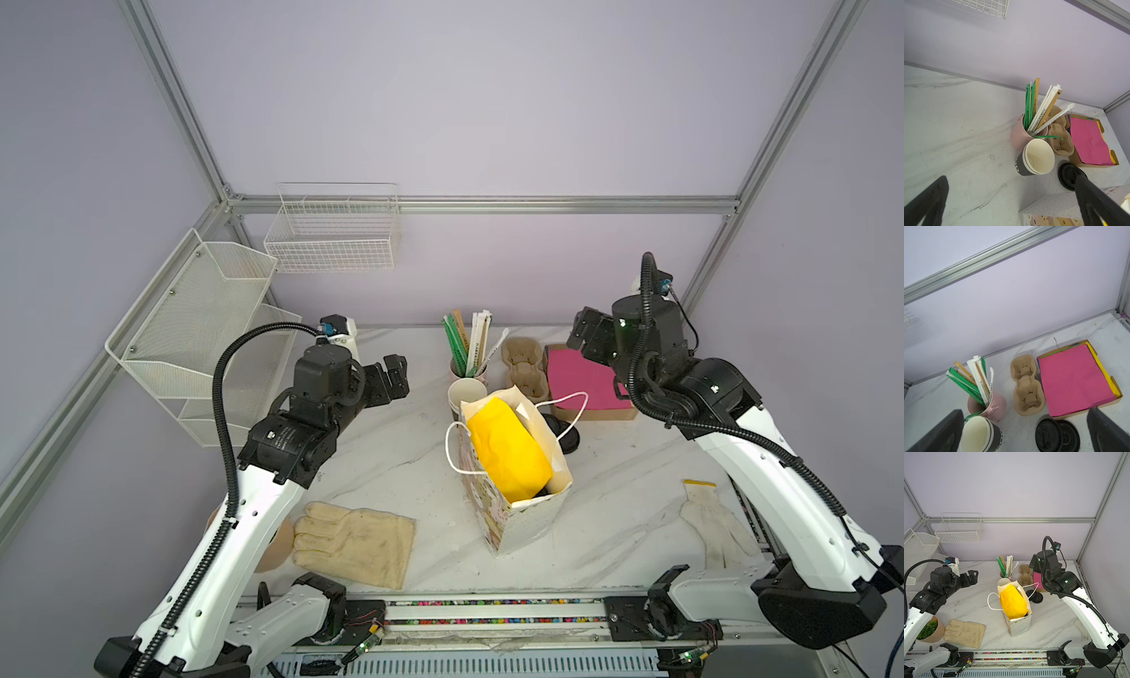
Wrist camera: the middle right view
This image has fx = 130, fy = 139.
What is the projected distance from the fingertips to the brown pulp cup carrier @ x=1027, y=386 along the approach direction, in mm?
297 mm.
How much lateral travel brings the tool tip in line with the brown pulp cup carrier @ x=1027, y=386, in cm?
Right by 1.0 cm.
